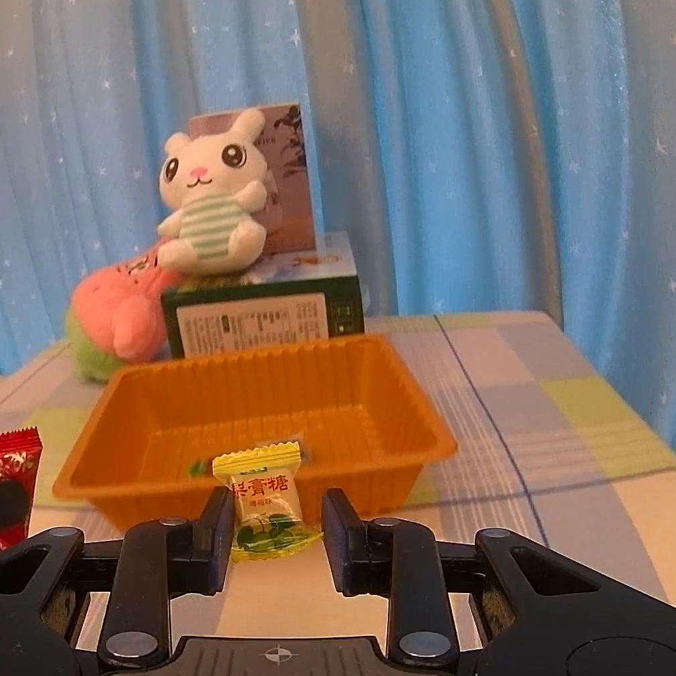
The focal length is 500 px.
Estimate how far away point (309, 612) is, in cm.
29.3
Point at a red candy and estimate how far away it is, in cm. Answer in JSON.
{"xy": [2, 456], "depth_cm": 19.6}
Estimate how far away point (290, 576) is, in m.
0.322
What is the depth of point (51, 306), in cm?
118.7
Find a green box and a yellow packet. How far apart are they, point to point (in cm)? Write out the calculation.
Green box: at (291, 296), depth ≈ 49.3 cm
Yellow packet: at (273, 529), depth ≈ 14.5 cm
Offset in the image plane ≈ 12.9 cm
Depth offset = 49.3 − 14.5 = 34.8 cm
Distance = √(offset in the image plane² + depth offset²) = √(12.9² + 34.8²) = 37.1 cm
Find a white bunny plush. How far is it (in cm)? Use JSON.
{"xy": [213, 190], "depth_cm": 49.6}
